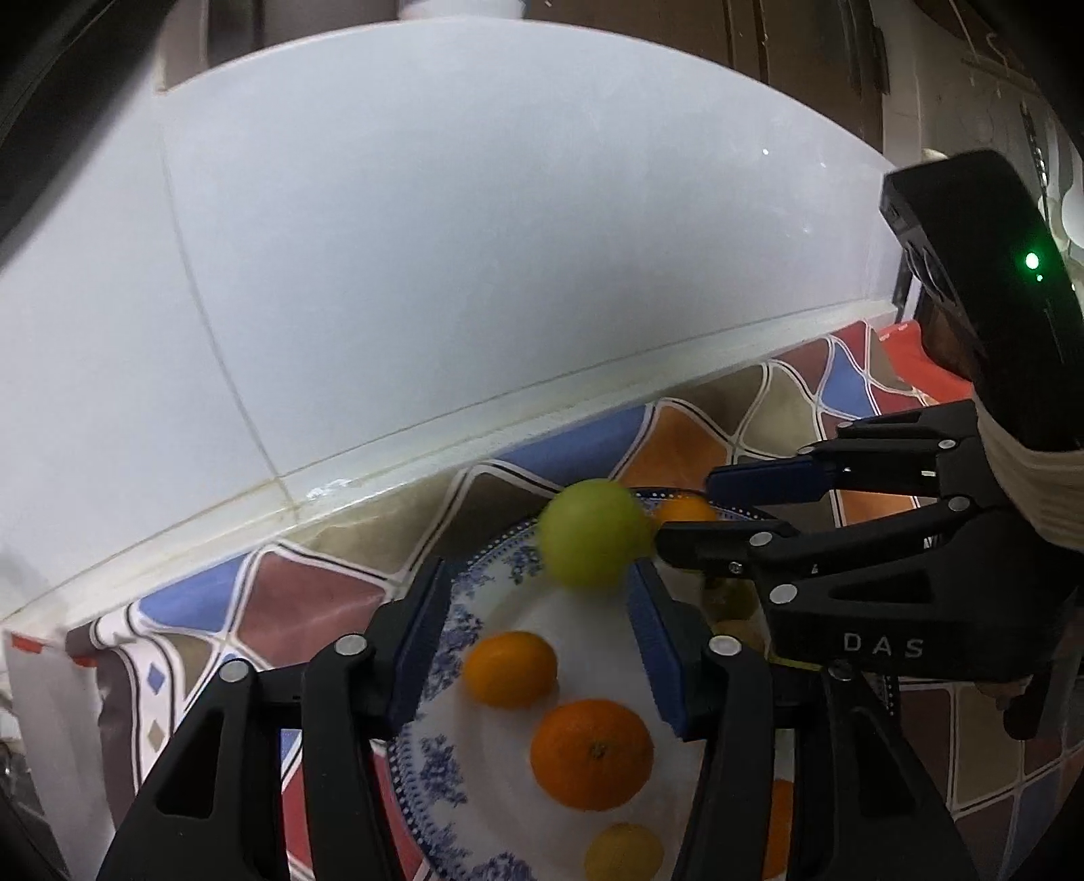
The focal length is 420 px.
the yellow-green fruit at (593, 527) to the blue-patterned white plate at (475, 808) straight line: 12 centimetres.
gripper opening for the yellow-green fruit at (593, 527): 4 centimetres.
